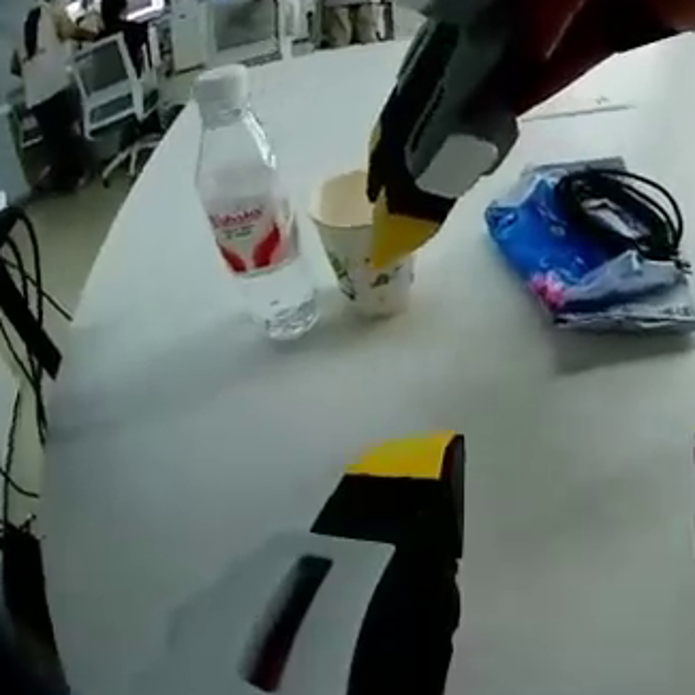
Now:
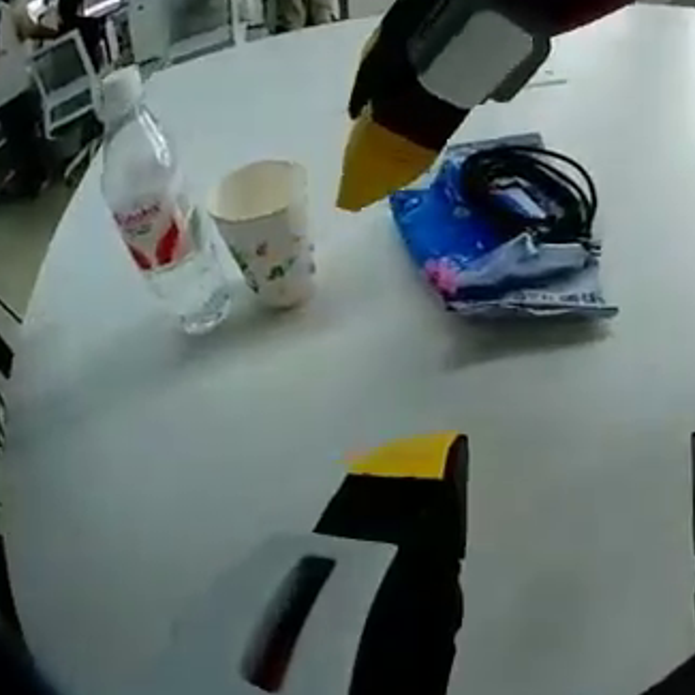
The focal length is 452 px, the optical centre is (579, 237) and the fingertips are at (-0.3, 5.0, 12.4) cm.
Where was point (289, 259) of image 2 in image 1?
[395, 268]
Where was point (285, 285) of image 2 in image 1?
[386, 293]
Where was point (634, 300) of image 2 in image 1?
out of view
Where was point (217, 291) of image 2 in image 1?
[308, 298]
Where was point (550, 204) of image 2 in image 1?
[638, 225]
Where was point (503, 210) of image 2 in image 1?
[601, 229]
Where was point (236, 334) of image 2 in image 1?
[327, 340]
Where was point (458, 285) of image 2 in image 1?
[567, 298]
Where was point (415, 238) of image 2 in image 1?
[515, 253]
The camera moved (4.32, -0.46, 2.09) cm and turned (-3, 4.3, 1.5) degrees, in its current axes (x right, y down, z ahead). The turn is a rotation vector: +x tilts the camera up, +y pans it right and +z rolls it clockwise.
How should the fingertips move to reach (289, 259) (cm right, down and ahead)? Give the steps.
In image 1: (395, 268)
Lens distortion: too large to triangulate
Depth by eye ≈ 23.4 cm
Right of the camera ≈ -17.7 cm
Down from the camera ≈ 1.3 cm
Offset = (right, down, depth) − fingertips = (-17.7, 1.3, 23.4) − (-0.3, 5.0, 12.4) = (-17.4, -3.7, 11.0) cm
Between the fingers? no
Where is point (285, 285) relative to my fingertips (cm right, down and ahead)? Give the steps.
In image 1: (386, 293)
Lens distortion: too large to triangulate
Depth by eye ≈ 24.2 cm
Right of the camera ≈ -18.7 cm
Down from the camera ≈ 3.0 cm
Offset = (right, down, depth) − fingertips = (-18.7, 3.0, 24.2) − (-0.3, 5.0, 12.4) = (-18.4, -2.0, 11.8) cm
Between the fingers? no
